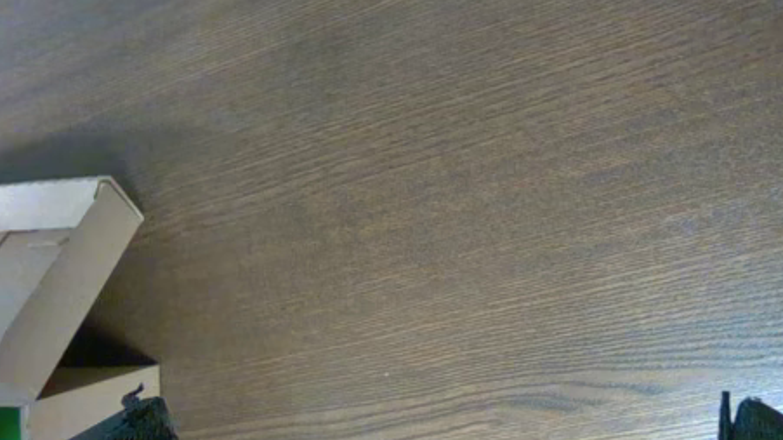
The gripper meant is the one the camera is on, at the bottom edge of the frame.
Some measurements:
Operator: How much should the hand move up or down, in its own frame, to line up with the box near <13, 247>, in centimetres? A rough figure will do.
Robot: It's 11 centimetres down in the gripper's frame.
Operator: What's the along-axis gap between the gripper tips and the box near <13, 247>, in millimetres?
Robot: About 275 millimetres along the axis.
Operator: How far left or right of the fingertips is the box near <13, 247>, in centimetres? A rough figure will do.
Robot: Should be 31 centimetres left.
